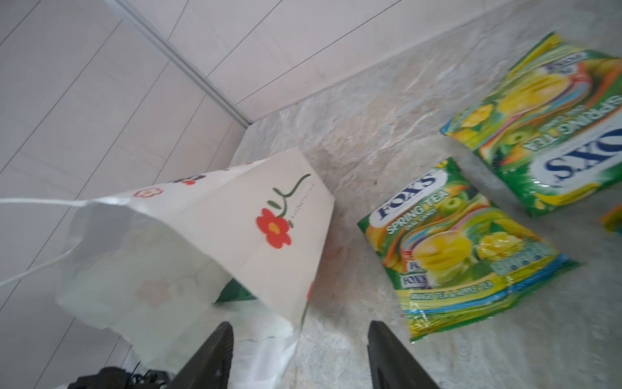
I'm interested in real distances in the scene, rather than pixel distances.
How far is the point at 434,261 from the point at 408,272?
2.7 cm

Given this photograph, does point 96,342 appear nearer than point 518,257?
No

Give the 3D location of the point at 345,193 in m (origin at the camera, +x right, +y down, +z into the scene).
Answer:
(0.078, -0.024, 0.374)

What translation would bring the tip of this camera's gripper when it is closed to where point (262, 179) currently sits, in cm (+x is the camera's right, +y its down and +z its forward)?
(-4.0, -8.0, 14.2)

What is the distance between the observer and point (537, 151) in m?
0.20

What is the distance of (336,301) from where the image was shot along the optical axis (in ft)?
0.99

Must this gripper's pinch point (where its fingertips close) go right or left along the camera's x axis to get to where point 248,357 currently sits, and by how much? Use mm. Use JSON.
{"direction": "left", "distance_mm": 52}

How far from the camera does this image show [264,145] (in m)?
0.68

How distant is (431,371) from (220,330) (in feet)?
0.74

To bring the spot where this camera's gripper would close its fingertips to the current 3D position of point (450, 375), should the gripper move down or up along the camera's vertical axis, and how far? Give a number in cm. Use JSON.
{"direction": "down", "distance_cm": 9.2}

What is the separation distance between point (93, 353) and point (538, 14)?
1153mm

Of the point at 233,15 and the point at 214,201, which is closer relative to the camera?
the point at 214,201

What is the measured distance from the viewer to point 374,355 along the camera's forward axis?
8.2 cm

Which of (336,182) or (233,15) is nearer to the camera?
(336,182)

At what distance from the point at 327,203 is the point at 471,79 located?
0.26 metres

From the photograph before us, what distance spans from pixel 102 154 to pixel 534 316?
90.9 centimetres

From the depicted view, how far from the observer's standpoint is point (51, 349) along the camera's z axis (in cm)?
56.7

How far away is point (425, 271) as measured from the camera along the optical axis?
0.22 metres

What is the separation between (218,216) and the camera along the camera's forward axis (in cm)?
16.7

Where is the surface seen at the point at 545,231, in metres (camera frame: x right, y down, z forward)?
(0.225, 0.019, 0.199)

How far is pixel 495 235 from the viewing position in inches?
7.82

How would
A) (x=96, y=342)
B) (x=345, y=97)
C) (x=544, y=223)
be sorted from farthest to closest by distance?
(x=96, y=342) → (x=345, y=97) → (x=544, y=223)

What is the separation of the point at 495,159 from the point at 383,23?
0.34 metres

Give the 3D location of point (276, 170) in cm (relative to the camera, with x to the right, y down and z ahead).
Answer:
(-2.9, -4.4, 27.0)

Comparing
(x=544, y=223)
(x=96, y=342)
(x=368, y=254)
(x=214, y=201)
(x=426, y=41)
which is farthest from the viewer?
(x=96, y=342)

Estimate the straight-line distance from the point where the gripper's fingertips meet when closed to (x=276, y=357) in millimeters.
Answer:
145

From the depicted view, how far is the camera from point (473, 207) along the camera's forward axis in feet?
0.71
